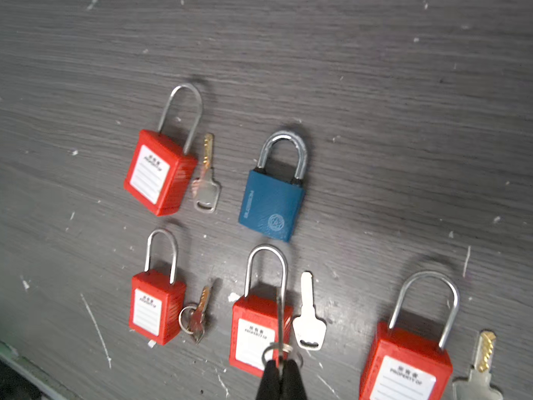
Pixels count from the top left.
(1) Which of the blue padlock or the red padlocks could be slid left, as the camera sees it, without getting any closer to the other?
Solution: the blue padlock
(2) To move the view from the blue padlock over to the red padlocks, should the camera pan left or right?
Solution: right
